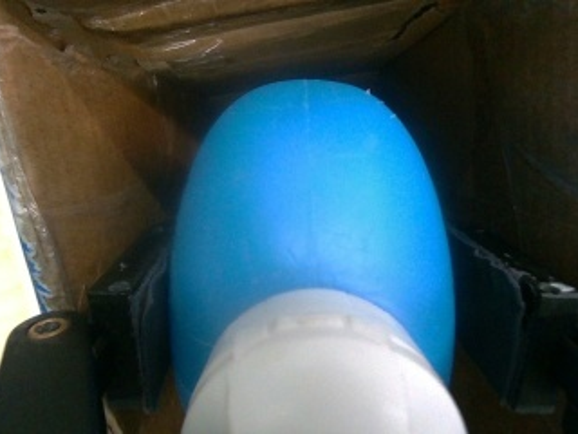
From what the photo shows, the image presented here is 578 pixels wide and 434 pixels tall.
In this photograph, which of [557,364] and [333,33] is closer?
[557,364]

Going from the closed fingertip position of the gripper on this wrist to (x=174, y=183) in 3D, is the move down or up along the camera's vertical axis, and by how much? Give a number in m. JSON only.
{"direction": "up", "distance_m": 0.018}

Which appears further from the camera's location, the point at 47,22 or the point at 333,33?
the point at 333,33

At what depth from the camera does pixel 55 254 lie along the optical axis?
6.7cm

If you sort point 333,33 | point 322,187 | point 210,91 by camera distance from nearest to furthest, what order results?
point 322,187
point 333,33
point 210,91

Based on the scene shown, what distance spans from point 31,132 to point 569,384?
0.098 metres

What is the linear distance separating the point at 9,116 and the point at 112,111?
0.114ft

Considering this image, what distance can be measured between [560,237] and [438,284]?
2.5 centimetres

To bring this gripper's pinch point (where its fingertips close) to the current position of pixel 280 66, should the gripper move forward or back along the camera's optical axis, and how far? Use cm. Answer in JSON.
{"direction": "forward", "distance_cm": 3.4}

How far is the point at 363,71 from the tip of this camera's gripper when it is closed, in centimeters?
9.2

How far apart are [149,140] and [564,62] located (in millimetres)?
101

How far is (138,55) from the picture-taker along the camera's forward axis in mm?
109

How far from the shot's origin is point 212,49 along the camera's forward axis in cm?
12.1

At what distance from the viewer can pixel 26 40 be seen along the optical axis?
0.067m

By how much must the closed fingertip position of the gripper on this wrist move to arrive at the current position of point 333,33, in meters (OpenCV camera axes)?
(0.008, -0.065, 0.009)

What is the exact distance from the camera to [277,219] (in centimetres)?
6.3

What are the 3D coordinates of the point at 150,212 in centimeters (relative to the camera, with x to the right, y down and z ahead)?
(-3.5, -0.1, 9.9)

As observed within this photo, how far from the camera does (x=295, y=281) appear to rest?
0.199 ft

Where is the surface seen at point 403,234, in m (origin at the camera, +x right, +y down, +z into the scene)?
(0.019, 0.003, 0.065)

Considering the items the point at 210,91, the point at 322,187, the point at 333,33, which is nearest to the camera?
the point at 322,187

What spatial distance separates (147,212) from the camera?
0.096 metres

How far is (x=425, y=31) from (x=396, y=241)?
9.2 centimetres

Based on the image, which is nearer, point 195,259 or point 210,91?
point 195,259

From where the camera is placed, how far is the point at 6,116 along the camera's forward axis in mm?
61

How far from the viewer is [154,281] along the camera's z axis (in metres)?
0.069

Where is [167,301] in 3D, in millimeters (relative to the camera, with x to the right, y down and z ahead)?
(-23, 16, 73)
